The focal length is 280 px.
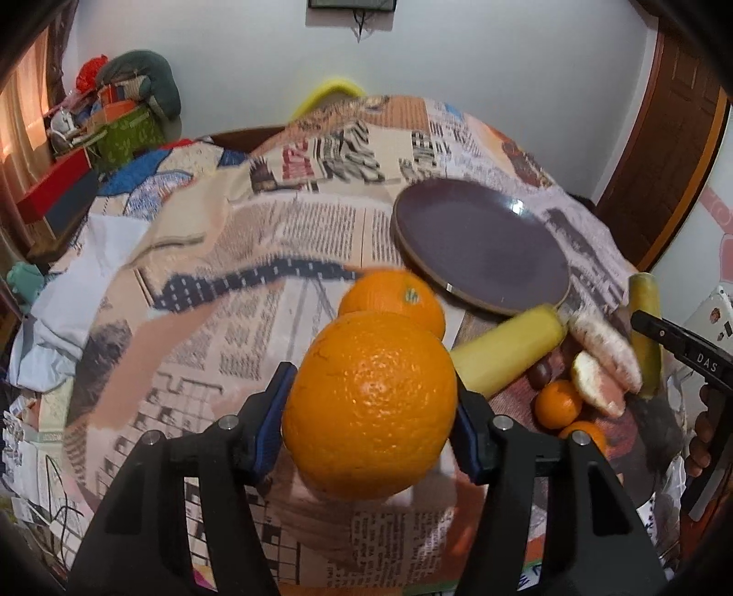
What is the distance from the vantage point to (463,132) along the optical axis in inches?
21.45

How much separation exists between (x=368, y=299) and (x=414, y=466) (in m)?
0.091

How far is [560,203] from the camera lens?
0.382 metres

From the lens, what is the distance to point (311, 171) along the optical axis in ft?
1.043

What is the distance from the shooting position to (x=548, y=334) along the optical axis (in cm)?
15.9

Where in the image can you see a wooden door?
(664, 138)

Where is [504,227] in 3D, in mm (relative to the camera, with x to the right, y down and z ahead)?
(150, -75, 278)

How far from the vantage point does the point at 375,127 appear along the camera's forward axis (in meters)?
0.490

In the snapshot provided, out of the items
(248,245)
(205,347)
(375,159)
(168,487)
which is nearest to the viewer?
(168,487)

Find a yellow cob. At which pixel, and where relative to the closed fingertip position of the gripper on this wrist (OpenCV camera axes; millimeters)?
[504, 351], offset (81, -2, 19)

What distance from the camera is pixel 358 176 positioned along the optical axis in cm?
34.1

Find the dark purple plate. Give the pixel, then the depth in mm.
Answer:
(481, 243), 257 mm

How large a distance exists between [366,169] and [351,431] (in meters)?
0.376

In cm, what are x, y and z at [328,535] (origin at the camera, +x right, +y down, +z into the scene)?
(-1.9, 11.8, 10.0)

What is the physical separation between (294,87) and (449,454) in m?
1.552

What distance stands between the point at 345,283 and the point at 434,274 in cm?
6.8

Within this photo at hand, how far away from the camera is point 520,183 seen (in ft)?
1.352

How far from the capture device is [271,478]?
0.117 m

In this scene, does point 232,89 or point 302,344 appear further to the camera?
point 232,89

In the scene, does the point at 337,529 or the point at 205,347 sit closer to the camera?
the point at 337,529
